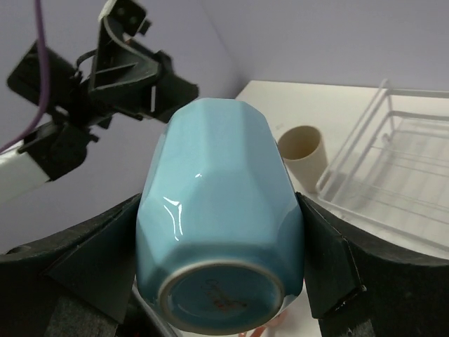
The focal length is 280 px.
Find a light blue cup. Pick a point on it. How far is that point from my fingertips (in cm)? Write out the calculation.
Where the fingertips would meet: at (220, 201), depth ≈ 14.9 cm
Light blue cup: at (220, 234), depth ≈ 9.0 cm
Ahead = object depth - fingertip depth = 9.0 - 14.9 = -5.9 cm
Right of the fingertips ≈ 0.2 cm
Down from the fingertips ≈ 0.4 cm
Distance = sqrt(ahead^2 + right^2 + down^2) = sqrt((-5.9)^2 + 0.2^2 + 0.4^2) = 5.9 cm
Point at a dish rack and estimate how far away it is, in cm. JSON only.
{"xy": [386, 179], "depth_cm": 51.6}
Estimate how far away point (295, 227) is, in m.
0.108
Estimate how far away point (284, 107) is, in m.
0.797
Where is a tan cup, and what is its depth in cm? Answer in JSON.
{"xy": [302, 144], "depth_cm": 55.3}
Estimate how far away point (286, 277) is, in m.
0.096
